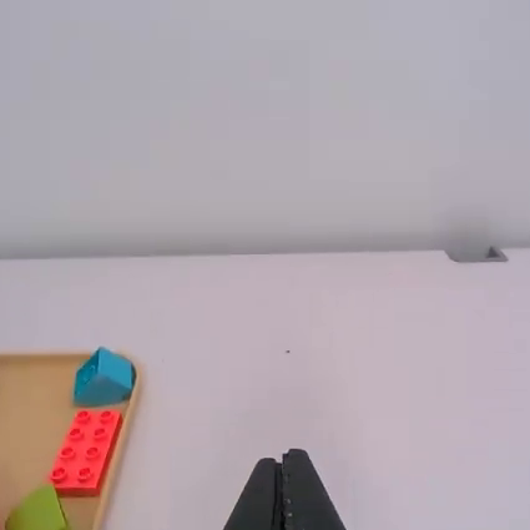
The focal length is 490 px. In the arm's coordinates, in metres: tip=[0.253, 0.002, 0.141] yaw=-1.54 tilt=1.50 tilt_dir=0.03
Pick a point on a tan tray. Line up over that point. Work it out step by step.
Tan tray: at (18, 430)
Where the gripper would land: below the image
Offset right in the image ≈ -0.185 m
Offset up in the image ≈ 0.185 m
Image right, in the arm's axes = (cos(yaw), sin(yaw)) = (cos(-1.54), sin(-1.54)) = (0.031, -1.000)
Image up, in the arm's axes = (-sin(yaw), cos(yaw)) = (1.000, 0.031)
Move = offset right * image right + offset up * image up = -0.185 * (0.031, -1.000) + 0.185 * (1.000, 0.031) = (0.179, 0.191) m
New position = tip + move = (0.253, 0.002) + (0.179, 0.191) = (0.432, 0.193) m
Distance to move = sqrt(0.179^2 + 0.191^2) = 0.262 m
Lined up before moving (within 0.02 m)? 0.262 >= 0.02, so no
